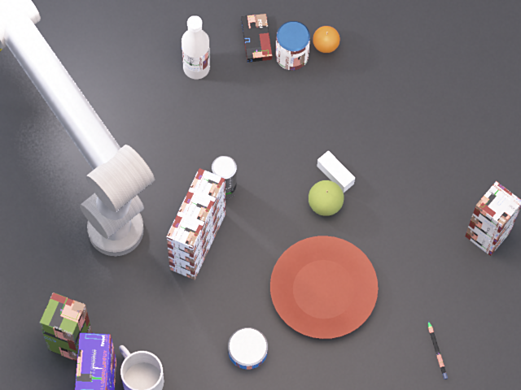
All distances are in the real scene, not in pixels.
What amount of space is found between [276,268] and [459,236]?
1.345 ft

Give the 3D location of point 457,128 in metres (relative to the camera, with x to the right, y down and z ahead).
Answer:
(0.440, -0.148, 4.224)

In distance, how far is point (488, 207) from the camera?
3.947 m

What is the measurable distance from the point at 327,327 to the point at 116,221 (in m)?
0.508

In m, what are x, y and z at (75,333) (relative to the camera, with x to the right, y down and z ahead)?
(-0.377, 0.283, 3.855)

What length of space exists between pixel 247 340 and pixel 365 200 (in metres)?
0.420

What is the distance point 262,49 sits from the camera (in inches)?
167.73

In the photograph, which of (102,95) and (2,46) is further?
(102,95)

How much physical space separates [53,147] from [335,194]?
25.13 inches

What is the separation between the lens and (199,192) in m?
3.929

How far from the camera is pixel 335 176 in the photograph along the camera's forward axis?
4138 millimetres

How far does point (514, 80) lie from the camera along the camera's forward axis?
4268mm

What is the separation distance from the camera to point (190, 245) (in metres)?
3.888

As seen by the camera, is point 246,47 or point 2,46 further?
point 246,47

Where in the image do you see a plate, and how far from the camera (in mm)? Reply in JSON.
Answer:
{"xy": [324, 287], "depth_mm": 4084}

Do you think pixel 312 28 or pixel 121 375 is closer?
pixel 121 375

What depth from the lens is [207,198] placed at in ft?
12.878

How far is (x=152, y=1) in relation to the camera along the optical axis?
4.324 m
